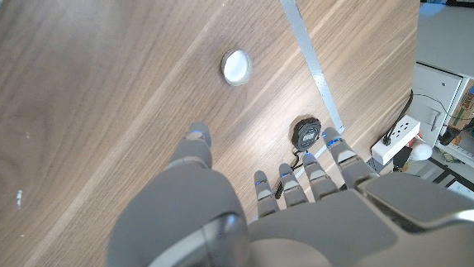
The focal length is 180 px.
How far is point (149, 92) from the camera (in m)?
0.21
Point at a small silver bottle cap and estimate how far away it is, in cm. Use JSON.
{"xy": [236, 67], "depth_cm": 23.4}
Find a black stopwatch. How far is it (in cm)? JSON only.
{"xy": [309, 132], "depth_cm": 36.2}
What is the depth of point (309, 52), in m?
0.28
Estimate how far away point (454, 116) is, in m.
1.39
